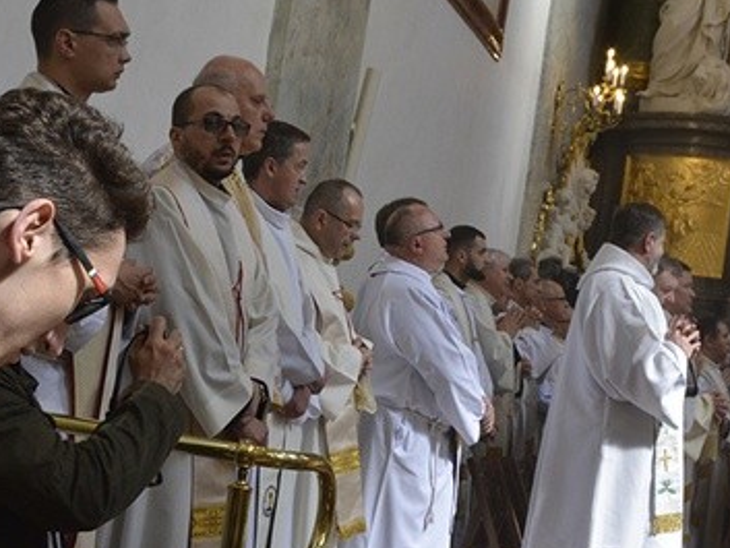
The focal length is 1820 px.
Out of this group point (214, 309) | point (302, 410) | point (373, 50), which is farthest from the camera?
point (373, 50)

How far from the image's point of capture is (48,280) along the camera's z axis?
6.29 ft

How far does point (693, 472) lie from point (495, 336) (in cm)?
252

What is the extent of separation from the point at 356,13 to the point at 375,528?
7.91ft

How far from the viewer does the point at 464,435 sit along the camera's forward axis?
769 cm

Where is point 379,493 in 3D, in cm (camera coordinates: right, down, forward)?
(6, 93, 766)

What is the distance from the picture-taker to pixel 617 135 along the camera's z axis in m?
17.5

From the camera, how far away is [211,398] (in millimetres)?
5077

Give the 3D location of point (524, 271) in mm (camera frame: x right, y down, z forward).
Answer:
(1050, -13, 12052)

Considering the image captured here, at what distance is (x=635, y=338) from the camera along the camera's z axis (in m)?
7.86

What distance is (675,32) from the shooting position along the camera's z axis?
17.4 metres

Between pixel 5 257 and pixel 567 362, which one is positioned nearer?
pixel 5 257

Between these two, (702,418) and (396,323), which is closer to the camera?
(396,323)

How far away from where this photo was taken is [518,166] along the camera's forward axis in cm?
1572

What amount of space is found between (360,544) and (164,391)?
4015 mm

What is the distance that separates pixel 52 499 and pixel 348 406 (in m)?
3.86

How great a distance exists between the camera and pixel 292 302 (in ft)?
20.4

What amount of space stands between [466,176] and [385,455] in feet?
19.0

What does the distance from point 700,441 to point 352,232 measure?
465 cm

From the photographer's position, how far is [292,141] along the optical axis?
6.45 meters

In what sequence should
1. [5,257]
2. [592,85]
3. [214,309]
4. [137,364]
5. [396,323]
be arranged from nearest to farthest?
[5,257], [137,364], [214,309], [396,323], [592,85]

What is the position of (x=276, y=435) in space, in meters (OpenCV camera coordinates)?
(-0.32, 0.58, 6.50)
